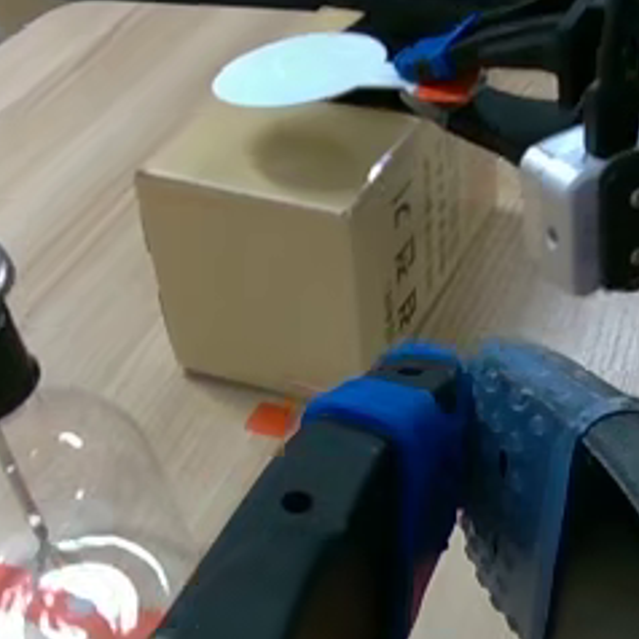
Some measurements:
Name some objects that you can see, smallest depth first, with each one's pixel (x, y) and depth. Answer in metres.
white paper disc: [310, 68], 0.398 m
brown cardboard box: [288, 251], 0.415 m

